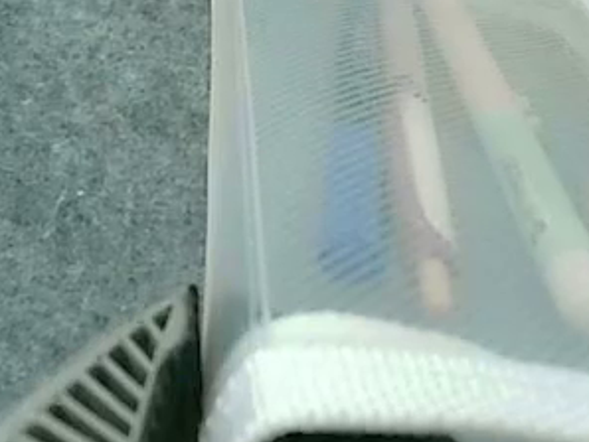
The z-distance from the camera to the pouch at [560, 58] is 25.8 cm.
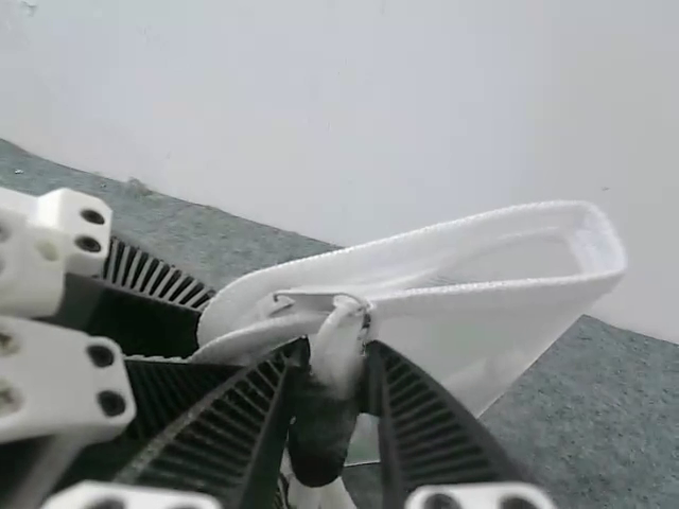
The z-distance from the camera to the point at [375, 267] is 13.6 cm.
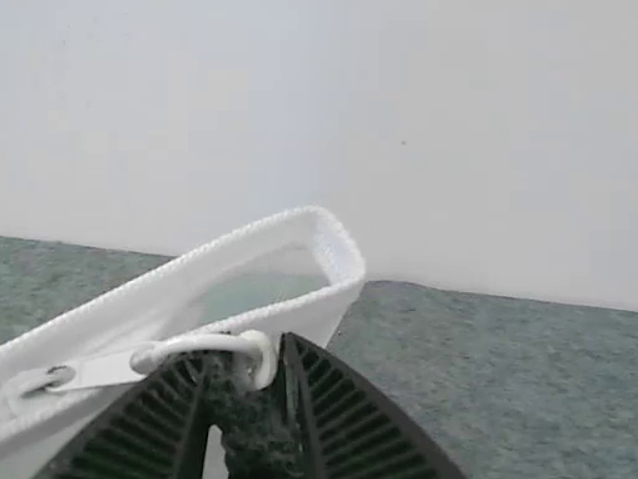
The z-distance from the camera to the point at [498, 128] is 40.9 cm.
